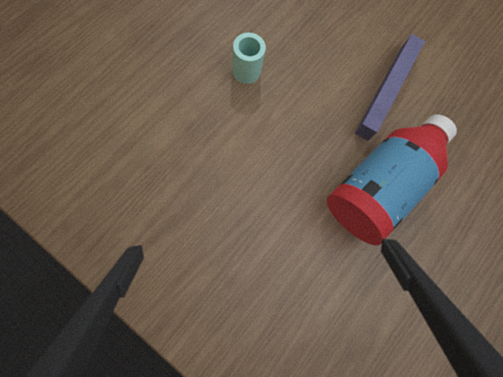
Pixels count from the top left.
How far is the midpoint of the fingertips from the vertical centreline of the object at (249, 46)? about 20.6 cm
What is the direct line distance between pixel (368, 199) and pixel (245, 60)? about 17.3 cm
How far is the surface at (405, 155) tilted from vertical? about 70 deg
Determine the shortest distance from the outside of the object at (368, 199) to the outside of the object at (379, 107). about 1.0 cm
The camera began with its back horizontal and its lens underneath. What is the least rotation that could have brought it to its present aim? about 15 deg
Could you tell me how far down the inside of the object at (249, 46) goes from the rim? about 3.4 cm
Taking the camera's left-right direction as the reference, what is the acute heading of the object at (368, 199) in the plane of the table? about 44 deg
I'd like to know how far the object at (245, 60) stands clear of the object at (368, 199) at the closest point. about 13.9 cm
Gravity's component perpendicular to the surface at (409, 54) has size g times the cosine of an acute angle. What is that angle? about 0 deg
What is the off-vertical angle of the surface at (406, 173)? about 89 deg
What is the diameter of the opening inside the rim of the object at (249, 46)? about 2.2 cm
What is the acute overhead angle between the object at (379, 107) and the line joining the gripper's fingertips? about 58 deg
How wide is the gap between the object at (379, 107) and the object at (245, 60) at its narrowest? about 11.8 cm
